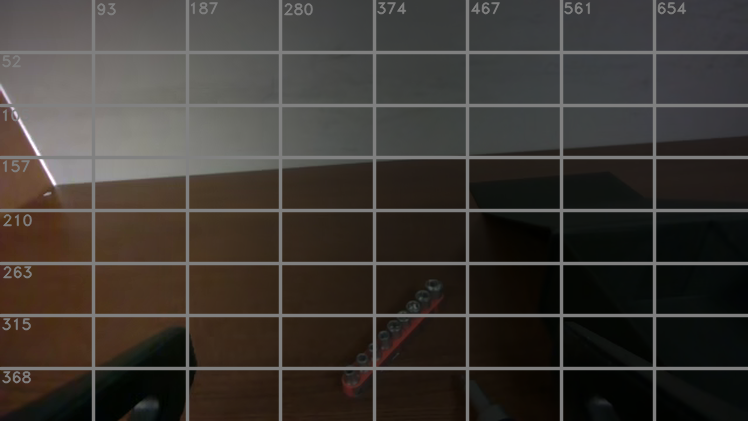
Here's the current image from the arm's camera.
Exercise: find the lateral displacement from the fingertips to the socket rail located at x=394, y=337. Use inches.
0.6 inches right.
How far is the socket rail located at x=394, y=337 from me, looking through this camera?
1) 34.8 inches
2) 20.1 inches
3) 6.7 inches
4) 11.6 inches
4) 11.6 inches
